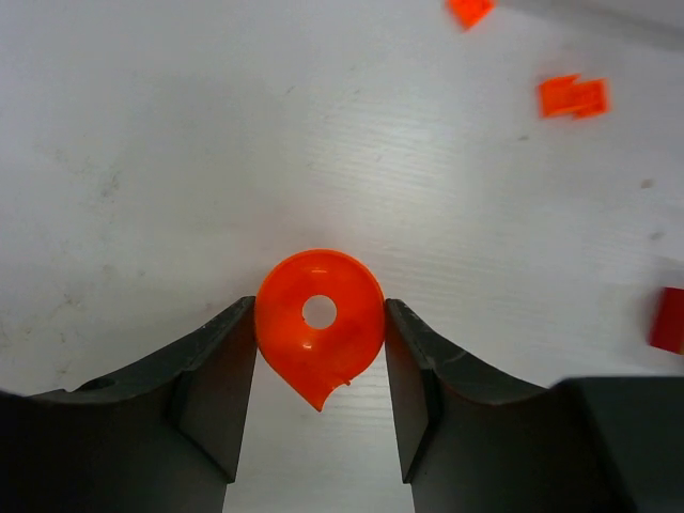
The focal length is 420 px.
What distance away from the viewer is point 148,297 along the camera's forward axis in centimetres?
17.7

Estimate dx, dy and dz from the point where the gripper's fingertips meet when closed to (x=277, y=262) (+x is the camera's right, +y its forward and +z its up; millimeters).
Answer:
(-24, 35, 16)

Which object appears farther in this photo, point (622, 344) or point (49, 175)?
point (622, 344)

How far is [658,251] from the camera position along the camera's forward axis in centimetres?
21.5

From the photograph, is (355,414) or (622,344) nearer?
(355,414)

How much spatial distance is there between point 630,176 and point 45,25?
0.894 ft

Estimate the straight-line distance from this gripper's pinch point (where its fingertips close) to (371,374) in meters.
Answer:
0.060

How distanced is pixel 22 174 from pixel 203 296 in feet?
0.282

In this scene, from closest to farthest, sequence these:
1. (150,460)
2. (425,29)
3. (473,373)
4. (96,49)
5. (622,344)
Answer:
(150,460) → (473,373) → (96,49) → (425,29) → (622,344)

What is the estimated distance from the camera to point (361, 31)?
18.4 centimetres

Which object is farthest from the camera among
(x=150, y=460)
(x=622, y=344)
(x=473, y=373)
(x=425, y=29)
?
(x=622, y=344)

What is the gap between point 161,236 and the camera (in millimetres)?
176

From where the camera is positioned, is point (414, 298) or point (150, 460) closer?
point (150, 460)

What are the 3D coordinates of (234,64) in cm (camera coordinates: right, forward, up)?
(-4.7, 17.7, 8.4)

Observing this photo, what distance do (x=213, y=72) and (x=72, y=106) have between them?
58 mm

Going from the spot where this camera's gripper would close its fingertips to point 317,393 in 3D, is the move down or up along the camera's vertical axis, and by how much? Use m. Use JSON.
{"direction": "down", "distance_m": 0.029}

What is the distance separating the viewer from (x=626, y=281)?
0.699 feet

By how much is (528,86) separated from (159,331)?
203 millimetres

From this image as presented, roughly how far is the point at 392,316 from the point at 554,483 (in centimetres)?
8.6

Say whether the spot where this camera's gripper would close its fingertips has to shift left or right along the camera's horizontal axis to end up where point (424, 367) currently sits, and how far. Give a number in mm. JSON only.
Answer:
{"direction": "right", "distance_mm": 22}

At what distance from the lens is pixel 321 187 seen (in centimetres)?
18.5

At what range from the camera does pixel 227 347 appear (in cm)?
10.3

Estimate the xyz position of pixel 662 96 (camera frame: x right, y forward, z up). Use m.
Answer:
(0.161, 0.210, 0.084)

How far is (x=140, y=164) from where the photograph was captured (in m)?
0.173

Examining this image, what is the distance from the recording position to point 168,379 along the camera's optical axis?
0.076 metres

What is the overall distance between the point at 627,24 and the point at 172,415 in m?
0.254

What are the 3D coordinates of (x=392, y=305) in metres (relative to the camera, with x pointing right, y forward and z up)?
(0.016, 0.137, -0.014)
